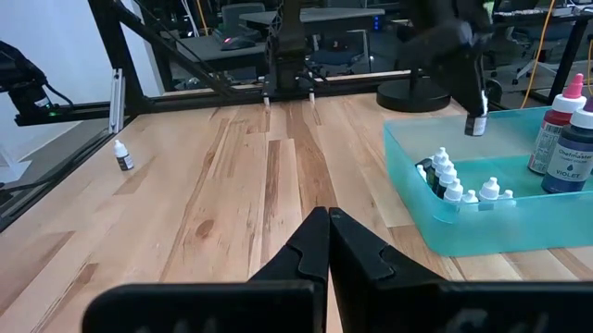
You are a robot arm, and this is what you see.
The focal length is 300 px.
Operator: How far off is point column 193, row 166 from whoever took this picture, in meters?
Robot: around 0.474 m
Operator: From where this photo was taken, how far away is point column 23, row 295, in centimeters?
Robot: around 27.5 cm
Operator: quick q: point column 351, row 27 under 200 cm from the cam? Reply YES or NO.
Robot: YES
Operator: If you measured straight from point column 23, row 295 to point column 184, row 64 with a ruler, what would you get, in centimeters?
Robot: around 58.5 cm
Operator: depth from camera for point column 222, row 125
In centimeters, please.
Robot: around 62.2 cm
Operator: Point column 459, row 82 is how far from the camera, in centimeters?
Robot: around 30.3 cm
